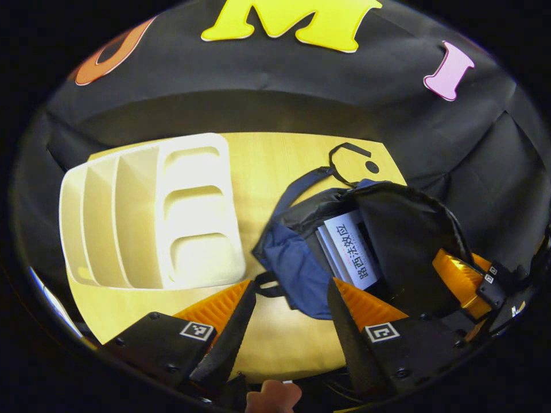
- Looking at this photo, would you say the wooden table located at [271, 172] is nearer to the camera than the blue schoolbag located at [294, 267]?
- no
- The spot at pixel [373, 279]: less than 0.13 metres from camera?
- no
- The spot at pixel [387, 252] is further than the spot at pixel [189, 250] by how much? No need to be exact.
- The spot at pixel [387, 252] is 0.04 metres farther back.
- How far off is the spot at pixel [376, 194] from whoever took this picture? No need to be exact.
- 0.26 metres or so.
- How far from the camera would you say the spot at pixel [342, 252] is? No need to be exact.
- The camera is 0.33 metres from the spot at pixel [342, 252].
